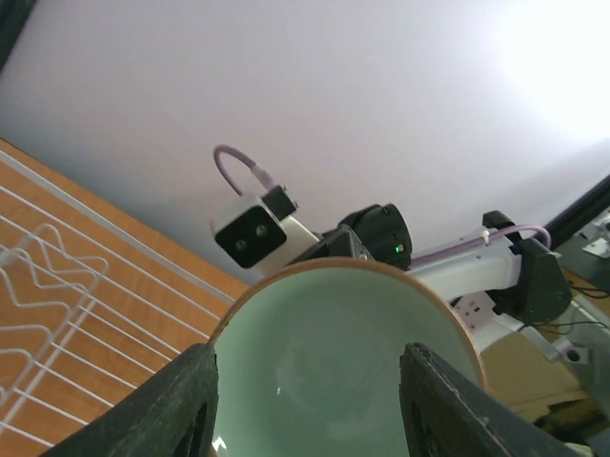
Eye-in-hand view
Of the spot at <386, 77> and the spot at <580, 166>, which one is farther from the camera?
The spot at <580, 166> is deeper.
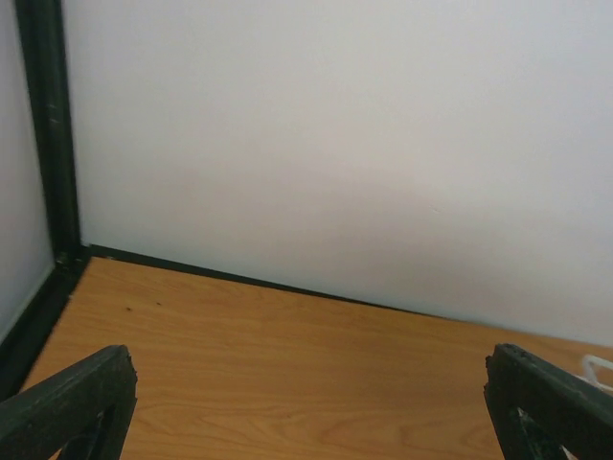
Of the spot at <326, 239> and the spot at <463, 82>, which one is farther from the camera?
The spot at <326, 239> is deeper.
